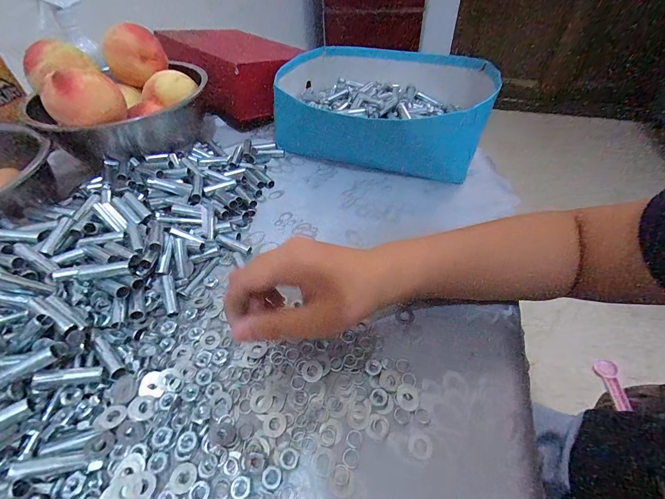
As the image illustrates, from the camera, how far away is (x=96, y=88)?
35.8 cm

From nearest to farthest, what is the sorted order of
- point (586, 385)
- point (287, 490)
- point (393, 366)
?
point (287, 490)
point (393, 366)
point (586, 385)

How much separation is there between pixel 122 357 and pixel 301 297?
0.167 meters

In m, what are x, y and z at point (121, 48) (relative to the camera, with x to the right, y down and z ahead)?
(-0.285, -0.272, 0.431)

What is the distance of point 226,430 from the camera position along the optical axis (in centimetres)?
22.5

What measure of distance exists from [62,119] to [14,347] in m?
0.263

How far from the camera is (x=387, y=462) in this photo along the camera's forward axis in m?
0.214

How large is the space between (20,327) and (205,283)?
0.452ft

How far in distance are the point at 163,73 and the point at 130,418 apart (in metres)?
0.450

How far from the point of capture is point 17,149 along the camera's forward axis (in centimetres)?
40.3

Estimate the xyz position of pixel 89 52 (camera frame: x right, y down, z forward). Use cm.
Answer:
(-42.2, -34.2, 55.4)

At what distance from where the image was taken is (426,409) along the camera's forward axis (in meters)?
0.231

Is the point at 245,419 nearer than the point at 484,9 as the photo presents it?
Yes

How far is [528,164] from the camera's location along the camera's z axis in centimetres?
45.7

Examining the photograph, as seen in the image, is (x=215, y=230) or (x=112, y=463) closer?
(x=112, y=463)

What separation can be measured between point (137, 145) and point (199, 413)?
357mm

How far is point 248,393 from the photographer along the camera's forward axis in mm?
243

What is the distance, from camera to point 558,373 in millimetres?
983

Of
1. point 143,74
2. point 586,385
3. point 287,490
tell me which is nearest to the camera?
point 287,490

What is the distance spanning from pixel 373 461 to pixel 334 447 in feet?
0.089

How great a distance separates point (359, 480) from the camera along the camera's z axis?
0.206 metres

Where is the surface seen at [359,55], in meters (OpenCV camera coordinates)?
(0.047, -0.332, 0.545)
